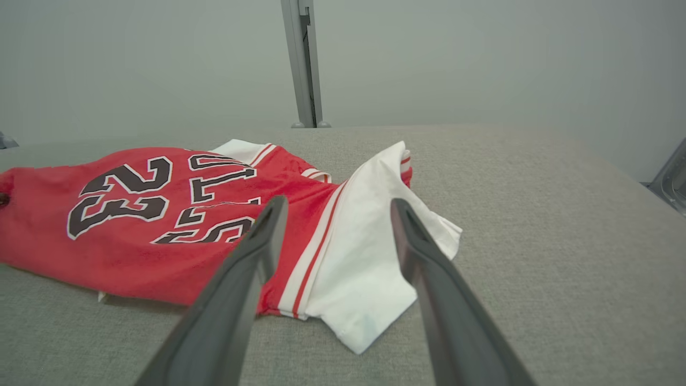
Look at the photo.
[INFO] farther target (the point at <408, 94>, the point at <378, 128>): point at <408, 94>
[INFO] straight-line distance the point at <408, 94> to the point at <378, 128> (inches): 11
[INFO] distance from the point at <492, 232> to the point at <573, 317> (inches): 3
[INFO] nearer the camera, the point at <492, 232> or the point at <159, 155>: point at <492, 232>
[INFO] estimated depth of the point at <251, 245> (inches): 3
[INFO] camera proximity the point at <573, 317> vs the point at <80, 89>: point at <573, 317>
